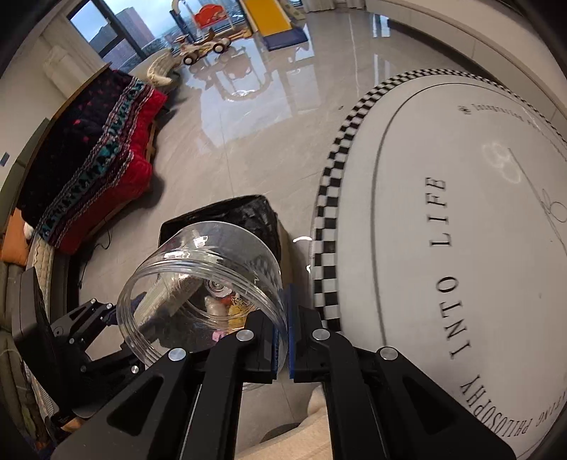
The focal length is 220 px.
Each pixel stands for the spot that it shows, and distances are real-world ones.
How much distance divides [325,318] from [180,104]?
1.70 meters

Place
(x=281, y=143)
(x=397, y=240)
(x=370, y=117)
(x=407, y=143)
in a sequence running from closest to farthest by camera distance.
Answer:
1. (x=397, y=240)
2. (x=407, y=143)
3. (x=370, y=117)
4. (x=281, y=143)

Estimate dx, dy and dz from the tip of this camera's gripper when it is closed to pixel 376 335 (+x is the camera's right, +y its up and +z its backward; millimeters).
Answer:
(75, -43, -27)

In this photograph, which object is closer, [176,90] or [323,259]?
[323,259]

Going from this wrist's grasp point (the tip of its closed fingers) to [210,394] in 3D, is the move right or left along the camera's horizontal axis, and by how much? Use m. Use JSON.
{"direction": "left", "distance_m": 0.022}

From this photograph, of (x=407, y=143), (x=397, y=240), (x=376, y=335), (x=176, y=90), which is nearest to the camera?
(x=376, y=335)

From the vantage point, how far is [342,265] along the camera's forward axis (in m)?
0.18

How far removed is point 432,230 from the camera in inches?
6.76

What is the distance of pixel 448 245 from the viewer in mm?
163

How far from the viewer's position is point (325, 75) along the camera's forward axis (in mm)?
926

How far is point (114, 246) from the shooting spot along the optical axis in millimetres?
881

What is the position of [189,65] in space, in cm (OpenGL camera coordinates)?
(-105.7, 191.3, -165.2)

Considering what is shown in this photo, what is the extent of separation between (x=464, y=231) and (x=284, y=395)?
58.4 centimetres

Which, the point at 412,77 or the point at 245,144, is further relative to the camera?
the point at 245,144

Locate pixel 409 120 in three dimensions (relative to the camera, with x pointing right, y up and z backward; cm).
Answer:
(16.3, 15.7, -22.0)

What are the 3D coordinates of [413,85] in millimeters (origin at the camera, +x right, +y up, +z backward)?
(209, 252, -242)

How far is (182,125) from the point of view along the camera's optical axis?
108.2 centimetres

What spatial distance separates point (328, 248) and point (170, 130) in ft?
4.50

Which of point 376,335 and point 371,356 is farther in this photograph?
point 376,335

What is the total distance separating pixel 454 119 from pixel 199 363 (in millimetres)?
376

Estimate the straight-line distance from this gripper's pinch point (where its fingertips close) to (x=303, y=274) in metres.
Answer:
0.48

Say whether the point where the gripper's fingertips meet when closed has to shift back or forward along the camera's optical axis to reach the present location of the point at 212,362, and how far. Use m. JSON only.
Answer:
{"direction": "back", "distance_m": 0.068}

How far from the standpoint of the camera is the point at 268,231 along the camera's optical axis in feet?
1.36

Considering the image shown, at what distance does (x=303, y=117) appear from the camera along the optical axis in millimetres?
829

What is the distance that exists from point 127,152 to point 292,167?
69.5cm

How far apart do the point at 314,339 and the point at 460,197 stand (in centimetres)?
21.7

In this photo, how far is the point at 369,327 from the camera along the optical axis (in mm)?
160
